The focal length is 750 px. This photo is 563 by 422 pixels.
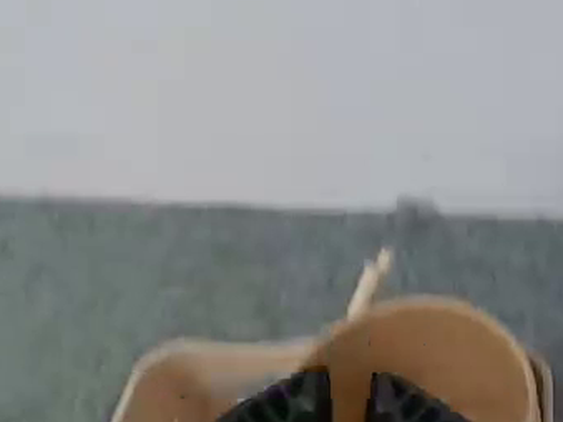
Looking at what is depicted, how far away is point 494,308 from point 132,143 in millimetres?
295

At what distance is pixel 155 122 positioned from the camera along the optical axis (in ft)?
1.817

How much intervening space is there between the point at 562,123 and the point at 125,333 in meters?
0.321

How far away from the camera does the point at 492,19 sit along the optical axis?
0.400 meters

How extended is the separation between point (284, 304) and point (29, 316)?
0.641ft

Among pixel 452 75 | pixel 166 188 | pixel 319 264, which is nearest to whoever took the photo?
pixel 452 75

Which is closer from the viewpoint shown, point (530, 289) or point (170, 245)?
point (530, 289)

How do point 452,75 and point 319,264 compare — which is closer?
point 452,75

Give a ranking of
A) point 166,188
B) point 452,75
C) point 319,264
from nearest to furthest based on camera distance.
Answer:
1. point 452,75
2. point 319,264
3. point 166,188

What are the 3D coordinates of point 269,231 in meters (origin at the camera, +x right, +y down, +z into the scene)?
(-0.008, 0.015, 0.558)

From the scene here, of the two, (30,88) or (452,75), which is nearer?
(452,75)

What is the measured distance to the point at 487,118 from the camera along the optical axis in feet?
1.476

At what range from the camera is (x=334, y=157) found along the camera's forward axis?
1.701 feet

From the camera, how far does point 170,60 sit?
505 mm

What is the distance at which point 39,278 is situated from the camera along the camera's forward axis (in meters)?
0.598

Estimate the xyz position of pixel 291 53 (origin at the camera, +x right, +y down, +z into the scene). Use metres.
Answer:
(0.007, -0.096, 0.466)

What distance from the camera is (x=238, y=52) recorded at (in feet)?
1.573

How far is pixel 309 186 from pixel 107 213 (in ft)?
0.587

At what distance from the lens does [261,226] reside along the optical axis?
565 mm

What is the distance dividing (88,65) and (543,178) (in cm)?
31.3

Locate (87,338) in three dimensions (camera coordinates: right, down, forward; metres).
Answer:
(-0.133, 0.088, 0.540)

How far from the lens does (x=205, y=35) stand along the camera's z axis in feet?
1.573

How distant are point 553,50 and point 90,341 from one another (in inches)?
14.10
